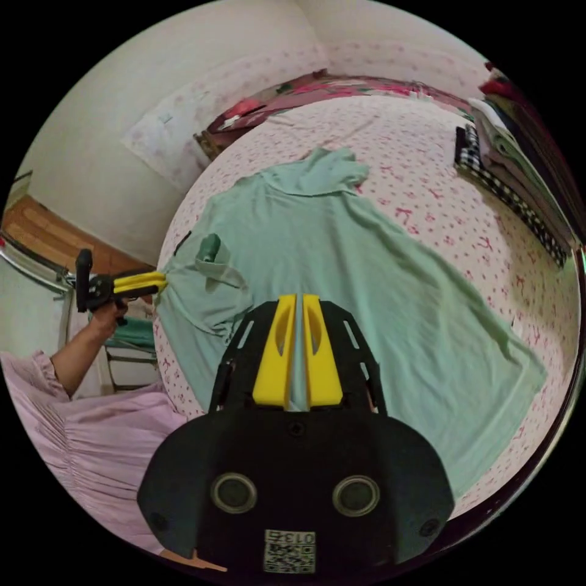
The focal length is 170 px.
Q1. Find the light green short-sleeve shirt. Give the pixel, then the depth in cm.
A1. (342, 268), 21.4 centimeters

